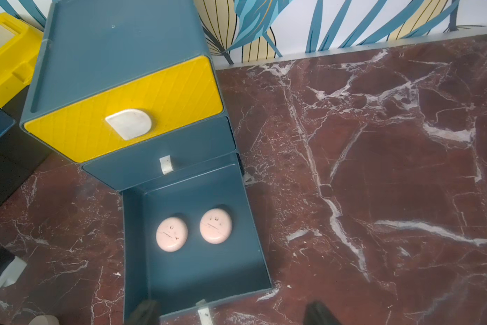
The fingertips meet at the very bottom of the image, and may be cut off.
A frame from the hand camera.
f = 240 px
What left-right shift would put the TCP in line with the bottom drawer at (217, 273)?
left: 0.018m

how far forward along the approach axis is the bottom drawer at (217, 273) relative to the finger tips
~0.186m

